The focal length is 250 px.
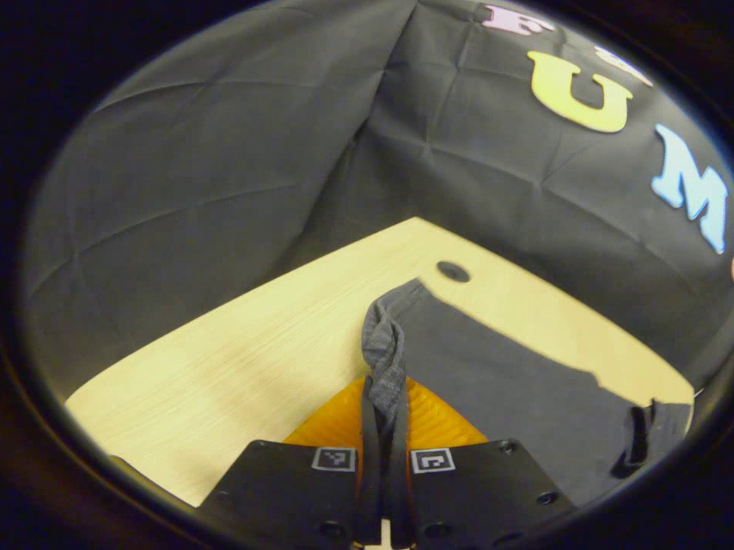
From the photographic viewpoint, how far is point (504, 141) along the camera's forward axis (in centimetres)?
53.2

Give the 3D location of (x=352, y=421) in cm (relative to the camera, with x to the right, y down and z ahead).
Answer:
(-0.8, 7.8, 9.5)

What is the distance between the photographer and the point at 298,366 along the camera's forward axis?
21.7 centimetres

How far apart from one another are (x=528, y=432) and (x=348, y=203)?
1.155 metres

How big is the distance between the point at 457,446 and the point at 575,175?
736 millimetres

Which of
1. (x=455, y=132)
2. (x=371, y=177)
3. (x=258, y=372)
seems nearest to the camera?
(x=258, y=372)

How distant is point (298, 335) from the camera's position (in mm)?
248

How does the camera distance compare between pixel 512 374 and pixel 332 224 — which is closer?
pixel 512 374

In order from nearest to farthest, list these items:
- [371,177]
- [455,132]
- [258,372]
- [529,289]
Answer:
1. [258,372]
2. [529,289]
3. [455,132]
4. [371,177]

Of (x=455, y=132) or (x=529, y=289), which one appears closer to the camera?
(x=529, y=289)

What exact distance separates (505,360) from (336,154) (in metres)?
1.011

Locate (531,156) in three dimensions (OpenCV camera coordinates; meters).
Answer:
(0.457, -0.388, 0.492)

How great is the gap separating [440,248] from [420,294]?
7.04 inches

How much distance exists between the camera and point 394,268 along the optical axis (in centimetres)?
37.5

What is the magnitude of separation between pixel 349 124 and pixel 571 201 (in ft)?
2.923

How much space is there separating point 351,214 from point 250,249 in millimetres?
509

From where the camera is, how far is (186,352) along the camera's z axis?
20.4 centimetres

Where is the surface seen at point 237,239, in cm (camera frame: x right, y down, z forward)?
(-47.1, -14.6, 78.3)

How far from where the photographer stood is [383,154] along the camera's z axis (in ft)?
2.894

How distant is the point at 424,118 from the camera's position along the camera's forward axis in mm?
689

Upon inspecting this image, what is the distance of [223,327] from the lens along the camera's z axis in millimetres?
239

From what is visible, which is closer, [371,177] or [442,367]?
[442,367]

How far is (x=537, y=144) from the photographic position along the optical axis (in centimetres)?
46.1
